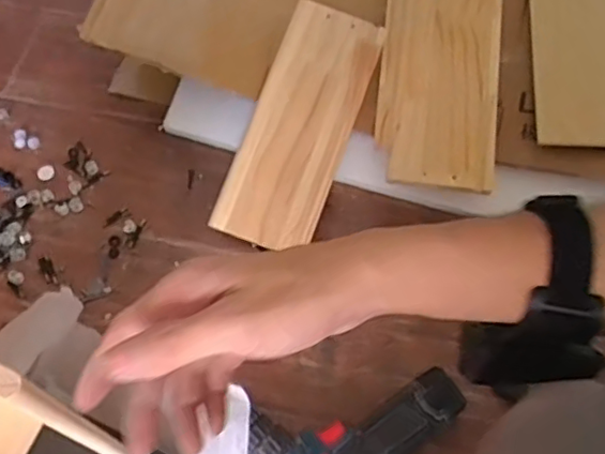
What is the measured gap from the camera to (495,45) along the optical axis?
2.515 ft

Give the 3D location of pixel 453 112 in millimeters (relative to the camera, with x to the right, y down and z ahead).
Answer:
(168, -128, 733)

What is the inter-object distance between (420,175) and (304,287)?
0.433 metres

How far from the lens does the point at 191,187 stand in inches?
30.68

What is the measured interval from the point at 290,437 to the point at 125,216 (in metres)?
0.317

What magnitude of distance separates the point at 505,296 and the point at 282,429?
0.372 metres

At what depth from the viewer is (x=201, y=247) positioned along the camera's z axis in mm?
740

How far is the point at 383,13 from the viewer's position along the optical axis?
798 millimetres

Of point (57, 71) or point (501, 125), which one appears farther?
point (57, 71)

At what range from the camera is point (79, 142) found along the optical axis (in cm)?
80.4

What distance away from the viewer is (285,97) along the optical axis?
0.742m

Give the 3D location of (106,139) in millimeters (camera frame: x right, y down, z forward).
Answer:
(-248, -111, 804)

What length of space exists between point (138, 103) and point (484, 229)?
0.597 meters

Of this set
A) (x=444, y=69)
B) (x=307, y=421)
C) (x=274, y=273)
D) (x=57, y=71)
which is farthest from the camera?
(x=57, y=71)

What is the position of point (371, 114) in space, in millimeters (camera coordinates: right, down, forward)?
(79, -132, 757)

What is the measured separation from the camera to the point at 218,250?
2.424ft

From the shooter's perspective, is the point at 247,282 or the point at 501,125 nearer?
the point at 247,282

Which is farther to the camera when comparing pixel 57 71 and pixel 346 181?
pixel 57 71

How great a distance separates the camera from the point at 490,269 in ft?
1.065

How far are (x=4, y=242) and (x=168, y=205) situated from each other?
19.6cm

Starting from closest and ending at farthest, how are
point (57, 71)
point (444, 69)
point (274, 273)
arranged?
point (274, 273)
point (444, 69)
point (57, 71)

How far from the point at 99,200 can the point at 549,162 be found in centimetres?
52.2

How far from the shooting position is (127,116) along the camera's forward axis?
0.812m
